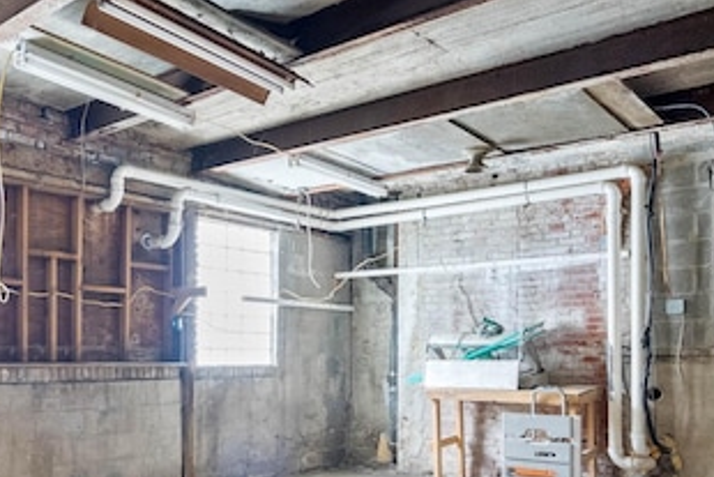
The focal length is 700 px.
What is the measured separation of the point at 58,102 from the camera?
192 inches

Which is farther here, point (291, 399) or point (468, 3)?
point (291, 399)

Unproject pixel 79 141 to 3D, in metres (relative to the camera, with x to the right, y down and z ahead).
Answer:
(-2.06, -0.73, 5.09)

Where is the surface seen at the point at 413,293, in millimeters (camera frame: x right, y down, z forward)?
(542, 597, 7552)

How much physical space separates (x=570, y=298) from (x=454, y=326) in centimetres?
108

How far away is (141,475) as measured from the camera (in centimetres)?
528

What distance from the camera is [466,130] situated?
19.0 ft

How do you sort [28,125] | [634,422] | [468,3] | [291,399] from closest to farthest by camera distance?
[468,3] → [28,125] → [634,422] → [291,399]

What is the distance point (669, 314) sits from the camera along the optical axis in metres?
6.31

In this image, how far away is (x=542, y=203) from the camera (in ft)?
23.1

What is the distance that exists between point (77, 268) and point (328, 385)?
134 inches

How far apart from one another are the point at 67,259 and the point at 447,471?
421 cm

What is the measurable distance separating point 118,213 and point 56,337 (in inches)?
47.3

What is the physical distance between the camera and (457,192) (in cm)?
736

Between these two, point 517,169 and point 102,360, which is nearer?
point 102,360

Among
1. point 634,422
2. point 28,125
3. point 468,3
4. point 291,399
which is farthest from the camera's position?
point 291,399

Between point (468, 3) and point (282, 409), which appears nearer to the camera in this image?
point (468, 3)

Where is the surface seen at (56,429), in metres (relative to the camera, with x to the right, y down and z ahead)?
(-2.16, 1.37, 4.66)

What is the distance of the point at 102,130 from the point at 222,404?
105 inches

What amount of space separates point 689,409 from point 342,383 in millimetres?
3210

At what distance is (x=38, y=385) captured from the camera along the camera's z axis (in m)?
4.59

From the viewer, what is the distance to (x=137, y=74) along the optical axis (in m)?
4.28

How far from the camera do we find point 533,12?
3.98m
